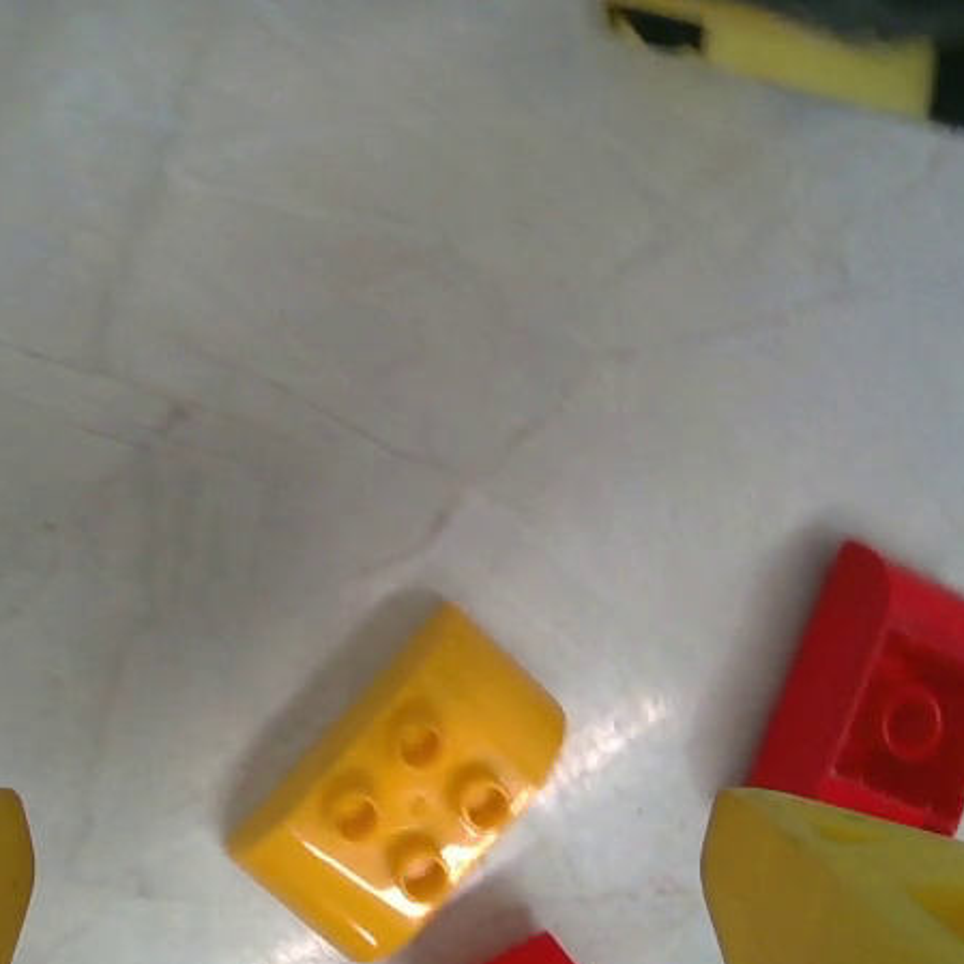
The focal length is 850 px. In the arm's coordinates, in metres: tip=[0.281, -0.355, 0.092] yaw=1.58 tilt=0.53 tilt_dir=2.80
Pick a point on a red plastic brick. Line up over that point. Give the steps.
Red plastic brick: at (889, 683)
Spot straight below the gripper: (293, 718)
Error right in the image ≈ 0.112 m
Error up in the image ≈ 0.006 m
Image right, in the arm's axes = (cos(yaw), sin(yaw)) = (cos(1.58), sin(1.58)) = (-0.009, 1.000)
Image up, in the arm's axes = (-sin(yaw), cos(yaw)) = (-1.000, -0.009)
Move = error right × image right + error up × image up = 0.112 × (-0.009, 1.000) + 0.006 × (-1.000, -0.009) = (-0.007, 0.112) m
New position = tip + move = (0.281, -0.355) + (-0.007, 0.112) = (0.274, -0.243) m
Length of the move = √((-0.007)² + 0.112²) = 0.112 m
Lined up before moving (within 0.02 m)? 0.112 ≥ 0.02, so no
